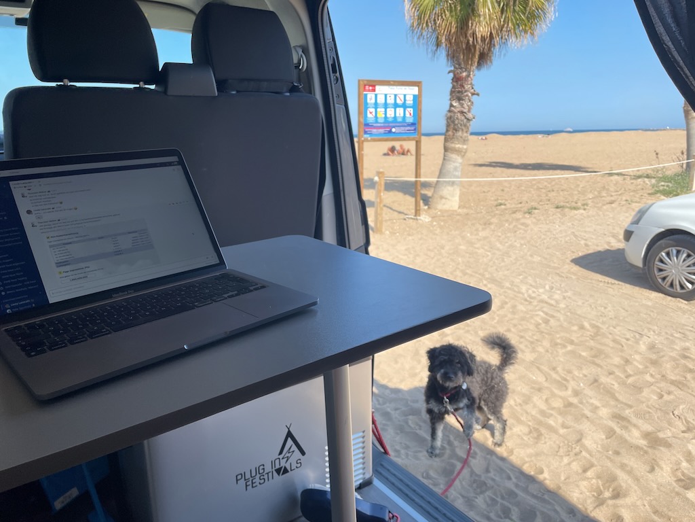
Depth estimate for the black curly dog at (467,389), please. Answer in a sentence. The black curly dog at (467,389) sits about 3.35 m away.
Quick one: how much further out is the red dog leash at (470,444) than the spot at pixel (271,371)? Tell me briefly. Around 1.44 m, I think.
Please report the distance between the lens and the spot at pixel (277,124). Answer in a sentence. I'd estimate 2.68 m.
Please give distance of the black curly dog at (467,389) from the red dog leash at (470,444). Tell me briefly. Just about 0.26 m.
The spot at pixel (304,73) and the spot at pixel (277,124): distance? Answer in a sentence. It's about 0.39 m.
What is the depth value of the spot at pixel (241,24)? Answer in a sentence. The spot at pixel (241,24) sits about 2.58 m away.
